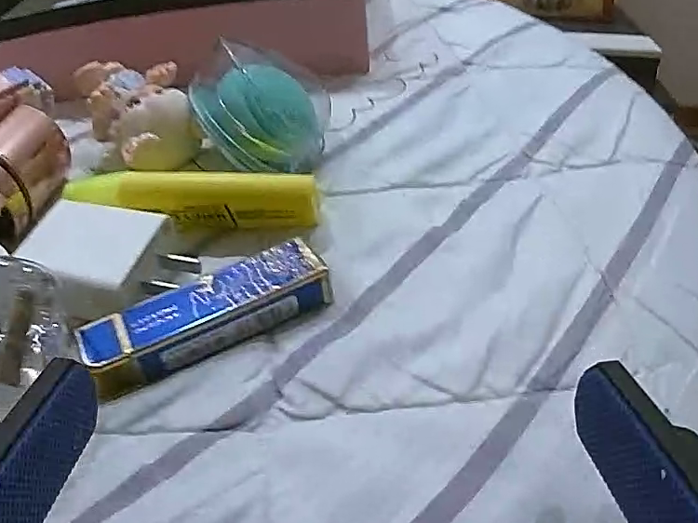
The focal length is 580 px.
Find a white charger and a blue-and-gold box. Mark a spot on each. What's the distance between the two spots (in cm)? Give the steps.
White charger: pixel (108, 261), depth ≈ 17.4 cm
Blue-and-gold box: pixel (258, 294), depth ≈ 16.6 cm
Gap across the image ≈ 5.1 cm
Depth gap = 17.4 − 16.6 = 0.8 cm
Distance = √(gap across the image² + depth gap²) = √(5.1² + 0.8²) = 5.2 cm
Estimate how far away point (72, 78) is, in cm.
31.5
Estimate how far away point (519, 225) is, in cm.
19.5
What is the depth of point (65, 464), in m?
0.091
